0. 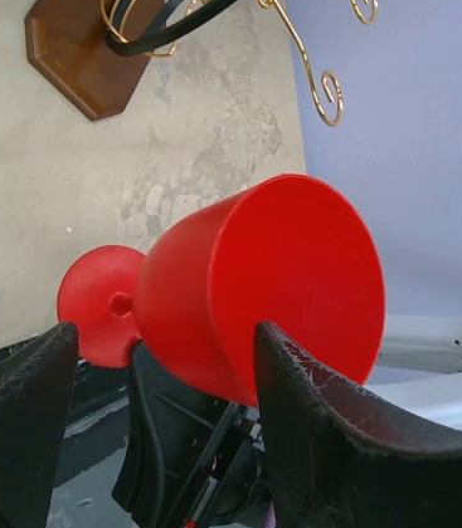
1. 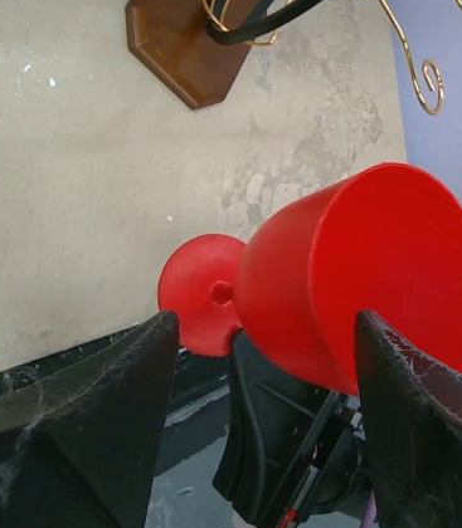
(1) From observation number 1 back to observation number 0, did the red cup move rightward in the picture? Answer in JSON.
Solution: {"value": "no"}
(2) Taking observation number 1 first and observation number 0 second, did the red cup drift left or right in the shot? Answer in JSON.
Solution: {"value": "left"}
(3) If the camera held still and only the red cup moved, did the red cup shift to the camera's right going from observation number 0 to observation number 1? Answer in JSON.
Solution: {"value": "yes"}
